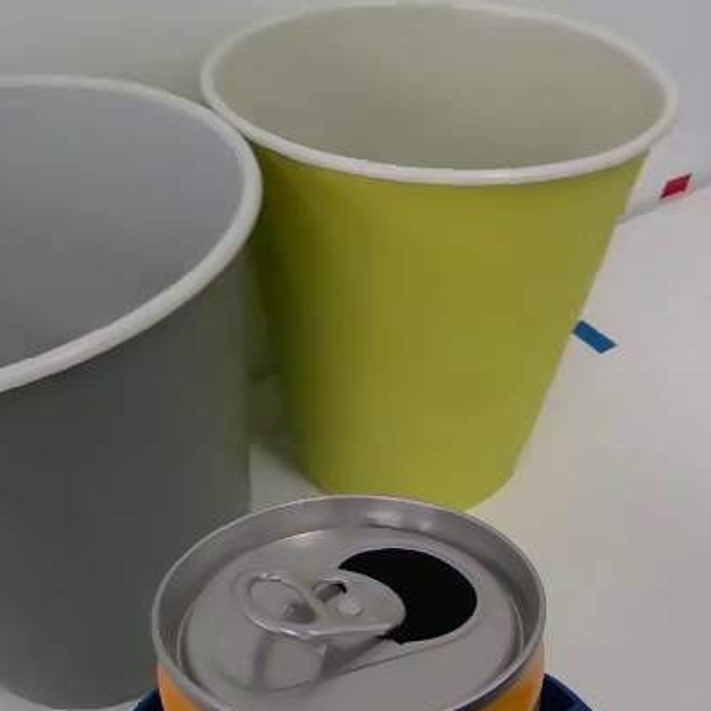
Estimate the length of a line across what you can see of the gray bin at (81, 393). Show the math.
Real size: about 28.4 cm
Edge pixels: (99, 81), (99, 708)
Size in the image = 708 - 81 = 627 px
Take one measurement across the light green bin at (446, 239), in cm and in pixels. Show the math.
Real size: about 25.5 cm
Edge pixels: (286, 427), (478, 4)
Size in the image = sqrt((478 - 286)^2 + (427 - 4)^2) = 465 px
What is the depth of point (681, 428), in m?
0.481
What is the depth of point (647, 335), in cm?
54.9
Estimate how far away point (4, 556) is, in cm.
22.9
